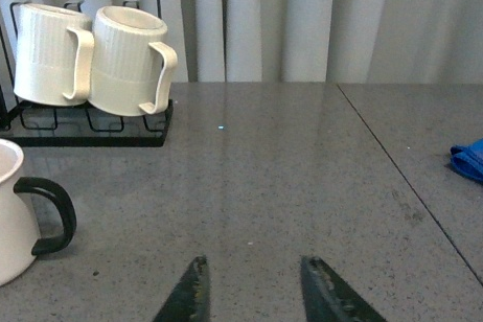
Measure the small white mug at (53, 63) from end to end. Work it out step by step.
Actual size ≈ 10.3 cm
Endpoints: (51, 104), (57, 7)
Apparent size = √((57 − 51)² + (104 − 7)²) = 97 px
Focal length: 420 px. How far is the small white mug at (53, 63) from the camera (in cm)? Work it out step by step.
Distance from the camera = focal length × actual size ÷ apparent size = 420 × 10.3 ÷ 97 = 44.6 cm
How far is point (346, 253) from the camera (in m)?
0.338
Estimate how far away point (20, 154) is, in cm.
30.5
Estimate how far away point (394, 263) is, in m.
0.327
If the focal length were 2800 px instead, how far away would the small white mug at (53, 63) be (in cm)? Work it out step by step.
Distance from the camera = focal length × actual size ÷ apparent size = 2800 × 10.3 ÷ 97 = 297.3 cm
